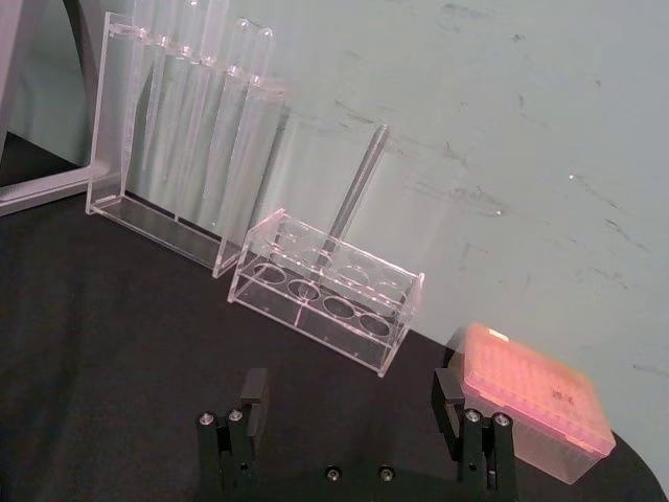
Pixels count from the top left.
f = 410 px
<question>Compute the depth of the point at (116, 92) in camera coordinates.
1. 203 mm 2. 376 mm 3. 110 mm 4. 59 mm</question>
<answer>2. 376 mm</answer>
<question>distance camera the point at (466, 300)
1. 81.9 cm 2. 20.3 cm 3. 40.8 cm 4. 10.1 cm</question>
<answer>3. 40.8 cm</answer>
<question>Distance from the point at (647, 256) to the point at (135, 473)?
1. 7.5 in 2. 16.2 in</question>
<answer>2. 16.2 in</answer>
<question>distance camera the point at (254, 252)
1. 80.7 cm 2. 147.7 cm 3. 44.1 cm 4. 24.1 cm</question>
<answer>3. 44.1 cm</answer>
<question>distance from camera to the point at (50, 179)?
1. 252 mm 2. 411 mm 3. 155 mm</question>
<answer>2. 411 mm</answer>
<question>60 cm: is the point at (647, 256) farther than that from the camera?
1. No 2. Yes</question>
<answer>1. No</answer>
